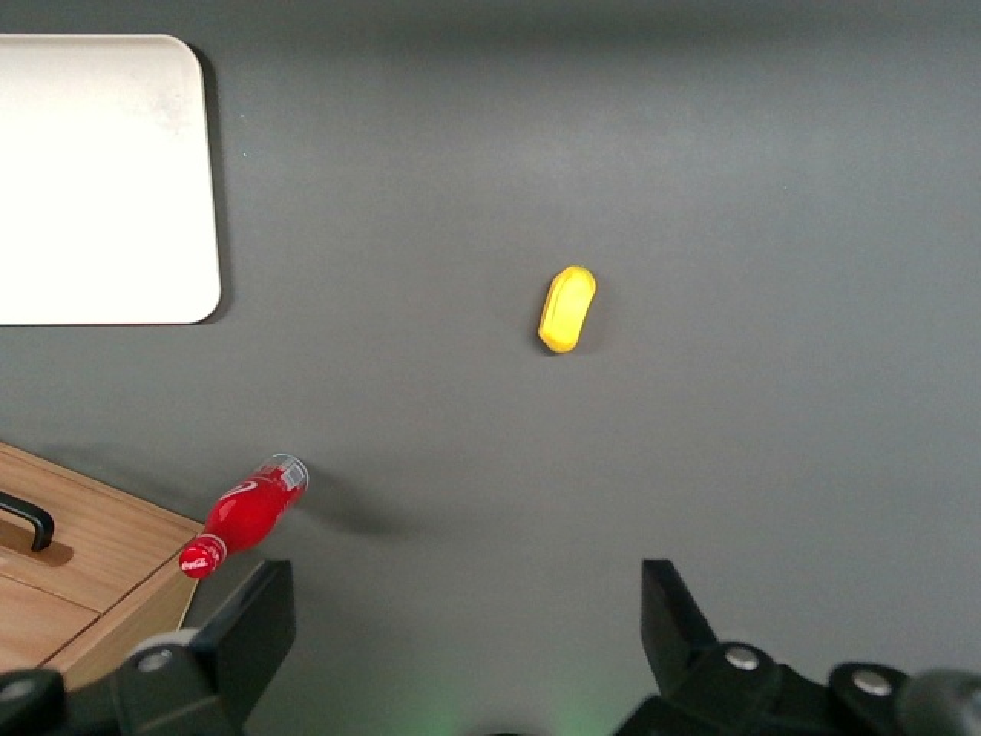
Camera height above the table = 0.60 m.
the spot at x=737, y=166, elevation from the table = 0.00 m.
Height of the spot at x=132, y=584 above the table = 0.12 m.
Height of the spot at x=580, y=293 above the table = 0.04 m.
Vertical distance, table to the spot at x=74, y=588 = 0.15 m.
